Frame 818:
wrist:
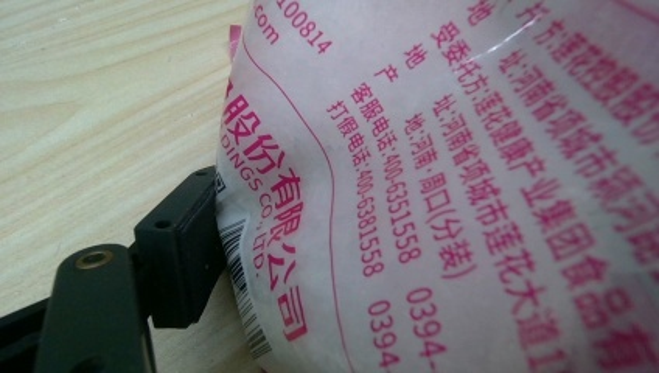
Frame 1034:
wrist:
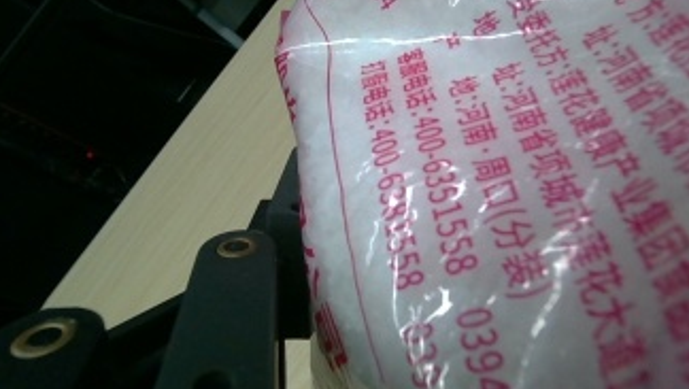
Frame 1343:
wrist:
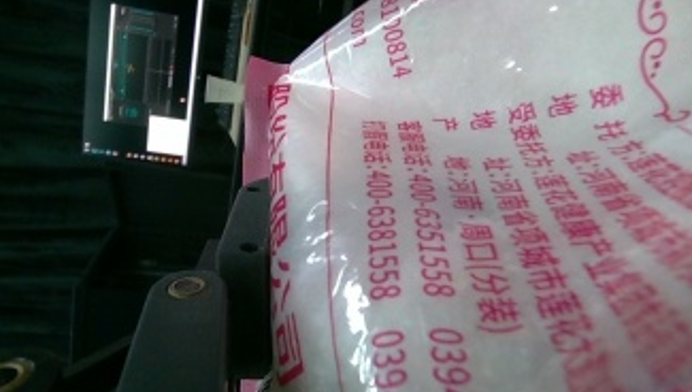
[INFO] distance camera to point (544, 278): 3.2 inches
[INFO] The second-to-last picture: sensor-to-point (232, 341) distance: 2.2 inches
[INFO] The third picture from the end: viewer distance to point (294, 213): 2.9 inches
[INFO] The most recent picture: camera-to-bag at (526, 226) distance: 3.6 inches
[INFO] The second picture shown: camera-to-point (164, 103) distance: 61.0 inches
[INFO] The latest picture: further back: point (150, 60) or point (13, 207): Point (13, 207)
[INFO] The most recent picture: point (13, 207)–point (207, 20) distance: 48.1 inches
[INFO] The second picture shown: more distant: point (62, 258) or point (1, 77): Point (62, 258)
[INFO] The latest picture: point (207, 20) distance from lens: 69.3 inches
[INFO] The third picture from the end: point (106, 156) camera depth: 4.5 inches
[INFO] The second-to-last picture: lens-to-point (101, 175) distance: 70.3 inches
